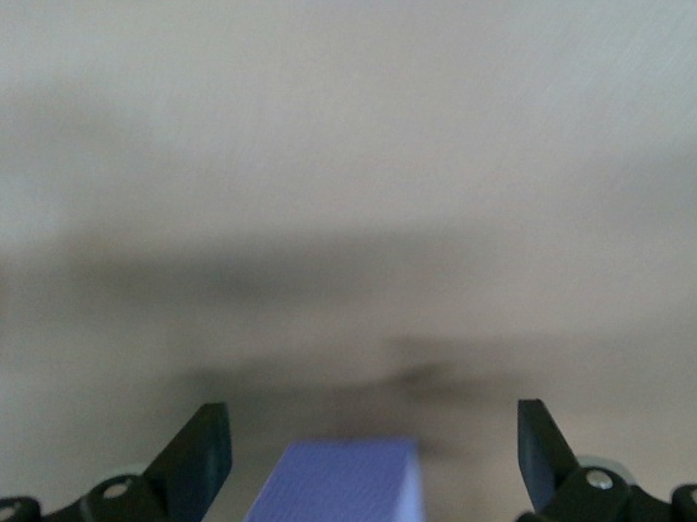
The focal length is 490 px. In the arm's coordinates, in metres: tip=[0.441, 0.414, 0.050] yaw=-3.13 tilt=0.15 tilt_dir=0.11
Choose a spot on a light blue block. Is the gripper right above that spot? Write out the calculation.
Light blue block: pixel (326, 485)
Going straight down, the gripper lands at: (399, 350)
Gap right in the image ≈ -0.017 m
Gap up in the image ≈ -0.030 m
Image right, in the arm's axes = (cos(yaw), sin(yaw)) = (cos(-3.13), sin(-3.13)) = (-1.000, -0.012)
Image up, in the arm's axes = (-sin(yaw), cos(yaw)) = (0.012, -1.000)
Move = gap right × image right + gap up × image up = -0.017 × (-1.000, -0.012) + (-0.030) × (0.012, -1.000) = (0.017, 0.030) m
New position = tip + move = (0.441, 0.414) + (0.017, 0.030) = (0.458, 0.444) m
Length of the move = √(0.017² + 0.030²) = 0.034 m
Lined up (within 0.02 m)? 0.034 ≥ 0.02, so no
